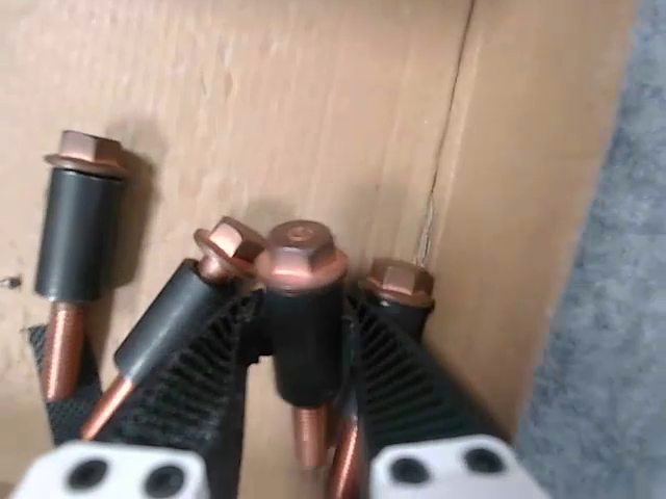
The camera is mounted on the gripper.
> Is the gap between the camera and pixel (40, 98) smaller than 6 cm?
no
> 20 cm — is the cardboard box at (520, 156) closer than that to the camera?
yes
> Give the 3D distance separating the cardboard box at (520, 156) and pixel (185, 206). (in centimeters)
about 8.5 cm
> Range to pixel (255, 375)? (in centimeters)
about 13.7 cm
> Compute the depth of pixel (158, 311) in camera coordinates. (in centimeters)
about 12.4 cm
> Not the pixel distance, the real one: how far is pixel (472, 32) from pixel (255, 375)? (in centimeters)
about 11.1 cm
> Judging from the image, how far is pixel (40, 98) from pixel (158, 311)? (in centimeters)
about 6.6 cm
